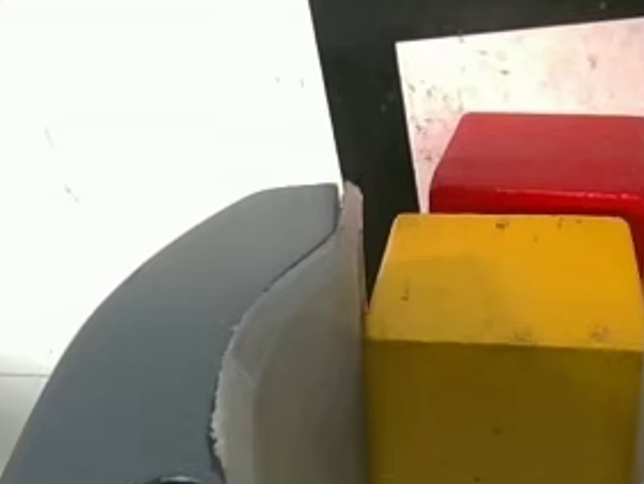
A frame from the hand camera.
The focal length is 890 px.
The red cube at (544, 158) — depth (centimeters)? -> 17 centimeters
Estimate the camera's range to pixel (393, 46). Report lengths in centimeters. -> 20 centimeters
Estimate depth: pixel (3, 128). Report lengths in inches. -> 9 inches
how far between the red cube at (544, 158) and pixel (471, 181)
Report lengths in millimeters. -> 17 millimeters
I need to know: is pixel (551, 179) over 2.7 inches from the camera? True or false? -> true
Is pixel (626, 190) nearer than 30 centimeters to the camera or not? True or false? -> true
